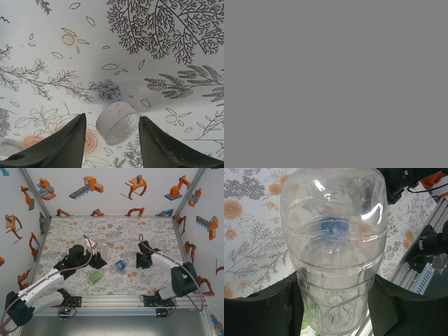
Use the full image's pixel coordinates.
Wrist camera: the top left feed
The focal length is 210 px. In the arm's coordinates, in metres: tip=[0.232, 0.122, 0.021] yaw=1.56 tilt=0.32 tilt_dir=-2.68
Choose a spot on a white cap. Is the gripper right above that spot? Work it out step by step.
White cap: at (117, 121)
Going straight down, the gripper lands at: (111, 119)
Gap right in the image ~ 0.006 m
Gap up in the image ~ 0.005 m
Image right, in the arm's axes = (cos(yaw), sin(yaw)) = (cos(1.56), sin(1.56)) = (0.011, 1.000)
Image up, in the arm's axes = (-sin(yaw), cos(yaw)) = (-1.000, 0.011)
Move = gap right * image right + gap up * image up = 0.006 * (0.011, 1.000) + 0.005 * (-1.000, 0.011) = (-0.005, 0.006) m
Goal = tip + move = (0.232, 0.122) + (-0.005, 0.006) = (0.227, 0.128) m
Length of the move = sqrt((-0.005)**2 + 0.006**2) = 0.008 m
Lined up (within 0.02 m)? 0.008 < 0.02, so yes
